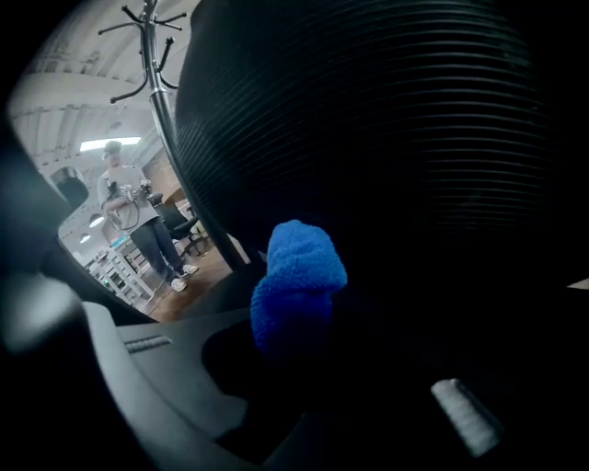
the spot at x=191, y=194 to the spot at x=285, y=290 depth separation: 214 millimetres
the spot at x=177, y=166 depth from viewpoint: 257 millimetres
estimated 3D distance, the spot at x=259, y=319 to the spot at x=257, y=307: 8 millimetres
